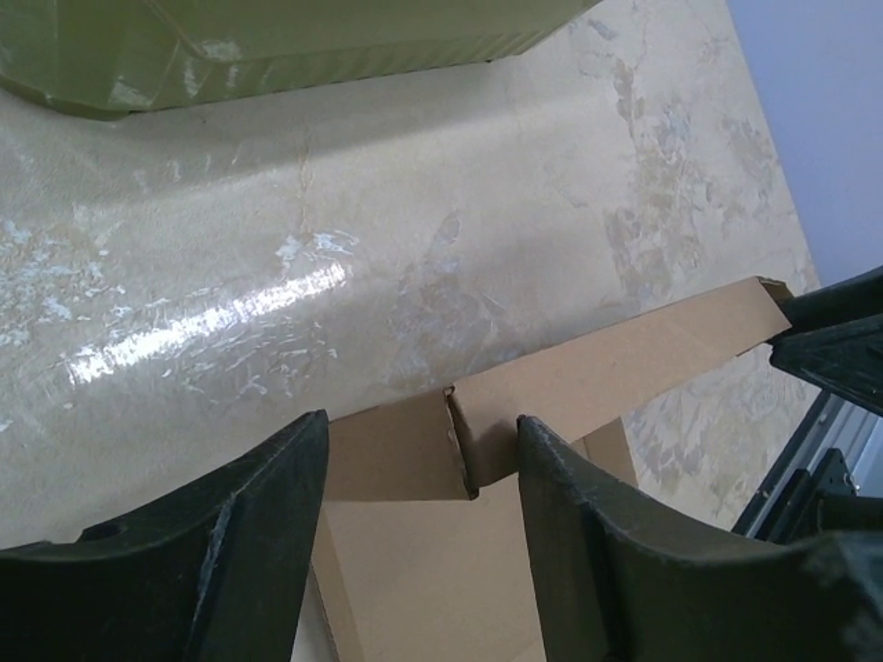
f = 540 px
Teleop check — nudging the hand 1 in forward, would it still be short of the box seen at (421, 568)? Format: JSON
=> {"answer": false}
